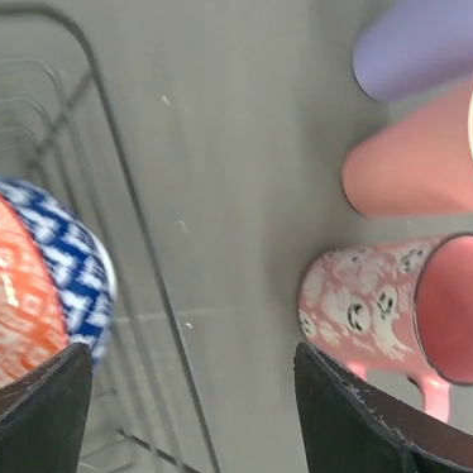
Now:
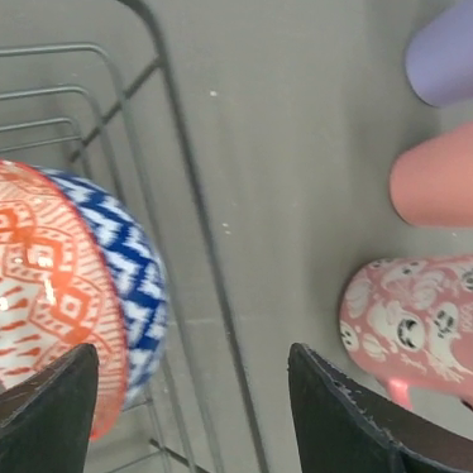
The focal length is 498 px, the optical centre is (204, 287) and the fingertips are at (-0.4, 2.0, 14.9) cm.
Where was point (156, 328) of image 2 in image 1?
[97, 316]
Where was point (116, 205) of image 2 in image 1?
[56, 205]
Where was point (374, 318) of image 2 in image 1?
[327, 304]
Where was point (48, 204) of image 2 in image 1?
out of view
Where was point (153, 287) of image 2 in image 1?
[92, 279]
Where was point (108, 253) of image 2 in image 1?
[44, 248]
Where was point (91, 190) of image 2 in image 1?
[30, 191]
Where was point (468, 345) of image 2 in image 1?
[406, 324]
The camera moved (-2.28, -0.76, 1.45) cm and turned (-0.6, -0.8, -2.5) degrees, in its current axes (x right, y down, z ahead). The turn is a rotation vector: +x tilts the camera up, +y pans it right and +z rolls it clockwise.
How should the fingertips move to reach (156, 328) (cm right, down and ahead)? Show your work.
In image 1: (97, 316)
Lens distortion: small
Corrected for the turn = (97, 316) rotated by (0.6, 0.8, 2.5) degrees = (103, 306)
Parallax in x = 103 - 156 = -53 px
Pixels from centre = 103 - 204 = -101 px
Depth = (focal length * move right - pixels from centre * move ahead) / parallax = (498 * (-2.28) - (-101) * 1.45) / (-53) = (-1135.44 - (-146.45)) / (-53) = -988.99 / (-53) = 18.7 cm
Right of the camera = (x - centre x) * depth / focal length = (156 - 204) * 18.7 / 498 = -1.8 cm
Down from the camera = (y - centre y) * depth / focal length = (328 - 287) * 18.7 / 498 = 1.5 cm
From the fingertips = (right, down, depth) - fingertips = (-1.8, 1.5, 18.7) - (-0.4, 2.0, 14.9) = (-1.4, -0.5, 3.8) cm
Between the fingers? no
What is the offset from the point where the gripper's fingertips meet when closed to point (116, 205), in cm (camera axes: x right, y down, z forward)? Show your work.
In image 1: (56, 205)
Lens distortion: small
Corrected for the turn = (56, 205) rotated by (0.6, 0.8, 2.5) degrees = (67, 194)
Parallax in x = 67 - 116 = -49 px
Pixels from centre = 67 - 204 = -137 px
Depth = (focal length * move right - pixels from centre * move ahead) / parallax = (498 * (-2.28) - (-137) * 1.45) / (-49) = (-1135.44 - (-198.65)) / (-49) = -936.79 / (-49) = 19.1 cm
Right of the camera = (x - centre x) * depth / focal length = (116 - 204) * 19.1 / 498 = -3.4 cm
Down from the camera = (y - centre y) * depth / focal length = (205 - 287) * 19.1 / 498 = -3.1 cm
From the fingertips = (right, down, depth) - fingertips = (-3.4, -3.1, 19.1) - (-0.4, 2.0, 14.9) = (-3.0, -5.1, 4.2) cm
Between the fingers? no
